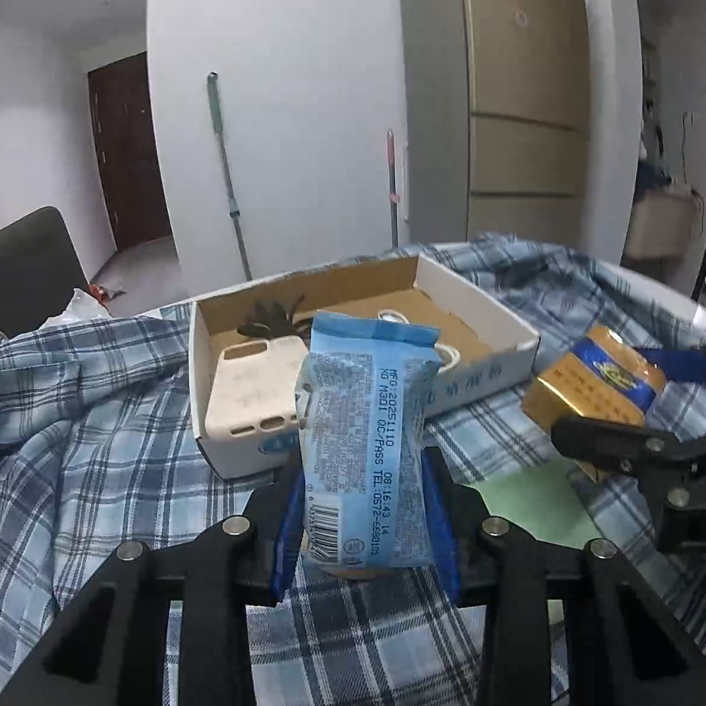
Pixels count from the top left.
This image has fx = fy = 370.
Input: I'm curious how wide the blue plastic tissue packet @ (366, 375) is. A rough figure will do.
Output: Around 4 cm.
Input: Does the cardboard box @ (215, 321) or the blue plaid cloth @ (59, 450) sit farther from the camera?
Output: The cardboard box.
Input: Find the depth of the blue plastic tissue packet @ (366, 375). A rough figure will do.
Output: Around 11 cm.
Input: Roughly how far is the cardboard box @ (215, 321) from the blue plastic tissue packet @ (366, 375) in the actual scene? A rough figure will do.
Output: Around 27 cm.
